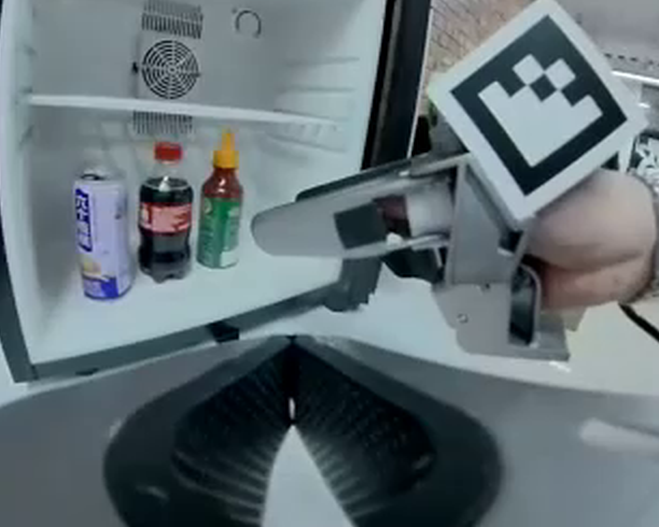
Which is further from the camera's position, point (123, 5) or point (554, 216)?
point (123, 5)

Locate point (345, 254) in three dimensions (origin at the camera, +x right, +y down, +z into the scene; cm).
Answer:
(0.8, -0.4, 16.5)

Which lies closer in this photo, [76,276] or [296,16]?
[76,276]

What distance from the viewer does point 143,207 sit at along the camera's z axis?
1.016 ft

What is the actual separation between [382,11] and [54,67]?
0.415 metres

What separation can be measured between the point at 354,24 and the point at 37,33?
1.299ft

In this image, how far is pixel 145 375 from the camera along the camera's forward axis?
0.261ft

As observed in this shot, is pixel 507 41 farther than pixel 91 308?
No

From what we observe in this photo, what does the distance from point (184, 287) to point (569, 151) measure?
37.9cm

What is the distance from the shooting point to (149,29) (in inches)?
12.15

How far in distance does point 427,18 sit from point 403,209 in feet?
1.079

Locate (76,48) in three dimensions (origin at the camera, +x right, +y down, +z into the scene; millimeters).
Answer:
(-304, -246, 260)

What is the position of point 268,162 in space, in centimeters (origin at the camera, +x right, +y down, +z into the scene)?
(-10.3, -17.0, 52.4)

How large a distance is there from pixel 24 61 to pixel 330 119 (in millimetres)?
352

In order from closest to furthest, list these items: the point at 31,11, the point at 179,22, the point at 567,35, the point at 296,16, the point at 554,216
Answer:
the point at 567,35 < the point at 554,216 < the point at 31,11 < the point at 179,22 < the point at 296,16

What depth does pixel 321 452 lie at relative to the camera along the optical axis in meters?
0.111

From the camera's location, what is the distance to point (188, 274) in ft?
1.282

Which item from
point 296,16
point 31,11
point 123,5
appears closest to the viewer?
point 31,11

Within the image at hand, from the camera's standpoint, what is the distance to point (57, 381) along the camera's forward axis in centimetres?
25.5

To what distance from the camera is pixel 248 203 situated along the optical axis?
21.87 inches

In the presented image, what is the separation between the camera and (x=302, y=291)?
0.437 metres

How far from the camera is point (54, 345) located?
0.236 metres

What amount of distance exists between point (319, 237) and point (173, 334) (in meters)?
0.232
